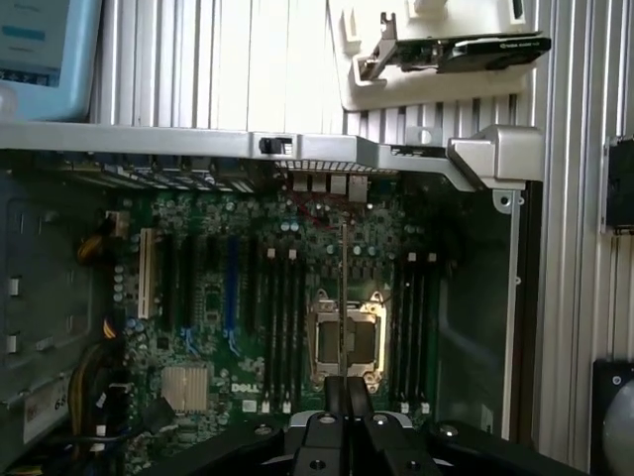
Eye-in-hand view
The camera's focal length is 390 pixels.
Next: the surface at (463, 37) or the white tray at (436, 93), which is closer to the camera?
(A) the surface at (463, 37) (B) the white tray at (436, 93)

A

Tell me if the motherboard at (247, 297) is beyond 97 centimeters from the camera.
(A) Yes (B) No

B

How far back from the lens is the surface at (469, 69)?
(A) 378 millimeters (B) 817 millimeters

A

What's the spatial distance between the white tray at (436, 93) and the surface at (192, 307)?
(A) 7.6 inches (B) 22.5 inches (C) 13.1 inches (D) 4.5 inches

C

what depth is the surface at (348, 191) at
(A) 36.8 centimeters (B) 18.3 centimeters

A

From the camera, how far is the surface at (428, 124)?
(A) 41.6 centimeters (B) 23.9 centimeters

A

